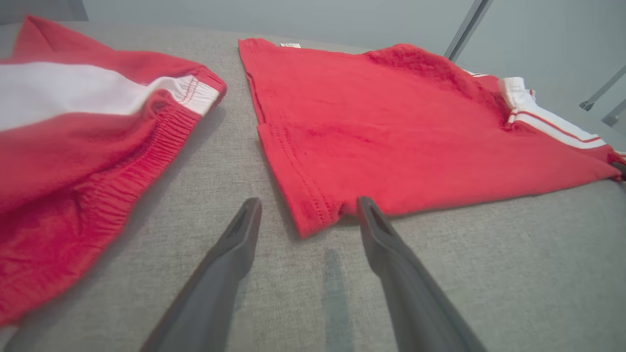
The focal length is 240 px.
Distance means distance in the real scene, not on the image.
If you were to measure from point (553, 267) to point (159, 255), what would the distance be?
0.249 metres

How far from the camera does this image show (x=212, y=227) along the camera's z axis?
0.410ft

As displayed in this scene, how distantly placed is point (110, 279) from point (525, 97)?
0.401 metres

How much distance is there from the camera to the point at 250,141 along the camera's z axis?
0.552 ft

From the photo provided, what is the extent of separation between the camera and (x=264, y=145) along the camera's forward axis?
0.157m

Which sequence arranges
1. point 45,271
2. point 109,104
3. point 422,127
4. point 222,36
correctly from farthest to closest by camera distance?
point 222,36 > point 422,127 > point 109,104 > point 45,271

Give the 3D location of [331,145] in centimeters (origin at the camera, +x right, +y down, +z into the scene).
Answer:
(1.4, -1.8, 17.6)

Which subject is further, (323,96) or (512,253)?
(323,96)

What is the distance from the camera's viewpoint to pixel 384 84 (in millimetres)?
269

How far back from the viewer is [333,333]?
0.110 m

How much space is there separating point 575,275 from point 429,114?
17.1 centimetres

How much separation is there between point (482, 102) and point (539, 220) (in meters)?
0.160

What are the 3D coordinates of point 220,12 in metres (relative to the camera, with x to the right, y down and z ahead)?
(-0.210, -0.365, 0.549)

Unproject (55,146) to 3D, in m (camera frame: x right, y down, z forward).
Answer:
(-0.103, -0.010, 0.094)

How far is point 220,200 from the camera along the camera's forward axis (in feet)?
0.442

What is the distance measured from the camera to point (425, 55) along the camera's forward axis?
297 millimetres

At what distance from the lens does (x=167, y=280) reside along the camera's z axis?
106 mm

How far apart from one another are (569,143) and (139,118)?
401mm

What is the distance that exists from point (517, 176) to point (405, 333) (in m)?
0.207

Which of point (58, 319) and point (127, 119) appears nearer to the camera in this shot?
point (58, 319)

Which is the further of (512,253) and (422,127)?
(422,127)

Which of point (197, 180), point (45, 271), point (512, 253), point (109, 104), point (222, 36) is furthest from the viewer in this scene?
point (222, 36)

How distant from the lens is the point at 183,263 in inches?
4.41
